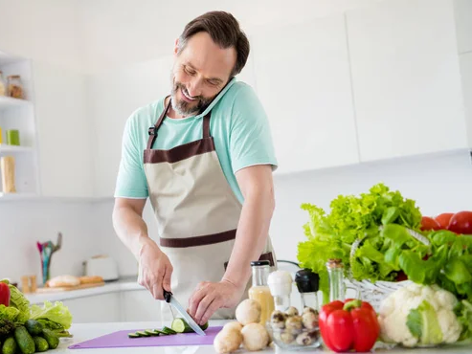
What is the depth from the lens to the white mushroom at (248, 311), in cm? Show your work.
Edge pixels: (248, 298), (248, 323)
True span across the line of sight: about 5.5 cm
Span in the image = 323 - 298 = 25 px
Focal length: about 670 px
Depth = focal length * true span / span in the image = 670 * 5.5 / 25 = 147.4 cm
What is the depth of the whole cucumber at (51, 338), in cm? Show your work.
Edge pixels: (44, 328), (56, 348)
True span across the line of sight: about 5.9 cm
Span in the image = sqrt((56 - 44)^2 + (348 - 328)^2) = 23 px
Depth = focal length * true span / span in the image = 670 * 5.9 / 23 = 171.9 cm
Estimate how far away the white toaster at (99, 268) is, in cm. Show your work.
Edge pixels: (84, 268), (118, 268)
True span across the line of sight: about 22.6 cm
Span in the image = 118 - 84 = 34 px
Depth = focal length * true span / span in the image = 670 * 22.6 / 34 = 445.4 cm
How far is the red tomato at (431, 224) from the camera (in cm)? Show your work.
Edge pixels: (420, 226), (440, 226)
True span across the line of sight: about 4.3 cm
Span in the image = 440 - 420 = 20 px
Depth = focal length * true span / span in the image = 670 * 4.3 / 20 = 144.1 cm
